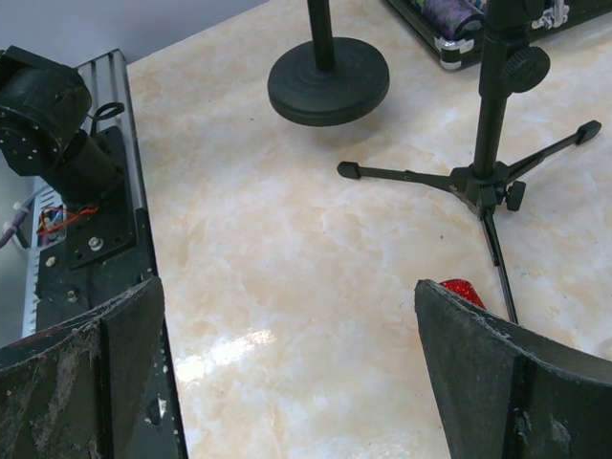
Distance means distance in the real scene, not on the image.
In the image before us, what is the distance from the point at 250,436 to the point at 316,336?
0.081 metres

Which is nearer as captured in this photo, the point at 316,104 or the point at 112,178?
the point at 316,104

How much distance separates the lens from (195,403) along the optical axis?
298mm

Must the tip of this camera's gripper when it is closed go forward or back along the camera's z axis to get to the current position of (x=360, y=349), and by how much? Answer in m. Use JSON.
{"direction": "forward", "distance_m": 0.143}

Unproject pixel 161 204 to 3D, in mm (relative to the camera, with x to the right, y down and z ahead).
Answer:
(-150, -26, 425)

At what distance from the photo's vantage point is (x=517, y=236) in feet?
1.020

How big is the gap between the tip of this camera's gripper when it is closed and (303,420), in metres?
0.164

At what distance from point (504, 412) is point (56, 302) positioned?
1.294 ft

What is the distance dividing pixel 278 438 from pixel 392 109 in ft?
1.044

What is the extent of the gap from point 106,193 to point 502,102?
14.85 inches

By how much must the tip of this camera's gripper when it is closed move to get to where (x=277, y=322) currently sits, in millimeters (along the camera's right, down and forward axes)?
(-16, 50, 170)

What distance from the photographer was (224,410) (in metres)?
0.290

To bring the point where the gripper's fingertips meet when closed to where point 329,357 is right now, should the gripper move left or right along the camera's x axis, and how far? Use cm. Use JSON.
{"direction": "right", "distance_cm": 2.2}

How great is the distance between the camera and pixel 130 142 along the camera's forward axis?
0.497 meters

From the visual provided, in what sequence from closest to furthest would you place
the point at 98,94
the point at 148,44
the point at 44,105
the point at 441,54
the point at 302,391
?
the point at 302,391, the point at 44,105, the point at 441,54, the point at 98,94, the point at 148,44

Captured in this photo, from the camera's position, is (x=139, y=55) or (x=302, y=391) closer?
(x=302, y=391)

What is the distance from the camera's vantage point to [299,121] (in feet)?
1.195

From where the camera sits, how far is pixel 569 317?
27.0 centimetres

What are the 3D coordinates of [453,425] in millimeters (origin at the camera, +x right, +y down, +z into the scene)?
(40, 54, 113)

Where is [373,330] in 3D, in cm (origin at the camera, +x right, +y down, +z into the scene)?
(4.8, 7.2, 29.7)

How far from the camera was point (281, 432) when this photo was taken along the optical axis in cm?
27.2

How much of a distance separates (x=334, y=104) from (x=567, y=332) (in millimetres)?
238

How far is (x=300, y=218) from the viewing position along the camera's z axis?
370 millimetres

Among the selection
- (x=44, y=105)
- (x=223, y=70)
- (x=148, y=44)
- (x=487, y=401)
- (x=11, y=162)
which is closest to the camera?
(x=487, y=401)

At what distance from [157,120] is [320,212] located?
0.893 ft

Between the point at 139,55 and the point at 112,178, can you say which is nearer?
the point at 112,178

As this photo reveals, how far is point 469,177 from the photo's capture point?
0.298 metres
